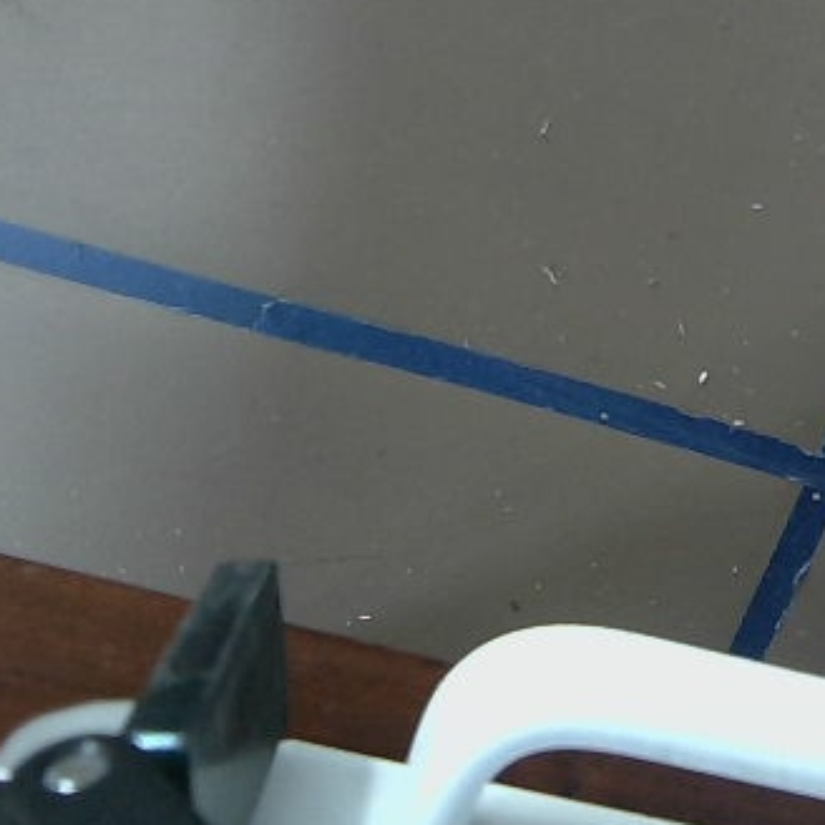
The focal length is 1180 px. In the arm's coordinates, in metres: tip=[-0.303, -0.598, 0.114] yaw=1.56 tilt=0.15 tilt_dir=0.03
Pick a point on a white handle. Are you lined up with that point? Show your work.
White handle: pixel (542, 687)
Where the gripper would land: (606, 275)
Gap right in the picture ≈ -0.012 m
Gap up in the picture ≈ -0.012 m
Picture right, in the arm's axes = (cos(yaw), sin(yaw)) = (cos(1.56), sin(1.56)) = (0.011, 1.000)
Picture up, in the arm's axes = (-sin(yaw), cos(yaw)) = (-1.000, 0.011)
Move = gap right × picture right + gap up × picture up = -0.012 × (0.011, 1.000) + (-0.012) × (-1.000, 0.011) = (0.012, -0.012) m
Goal = tip + move = (-0.303, -0.598) + (0.012, -0.012) = (-0.291, -0.610) m
Length of the move = √(0.012² + (-0.012)²) = 0.017 m
Lined up (within 0.02 m)? 0.017 < 0.02, so yes
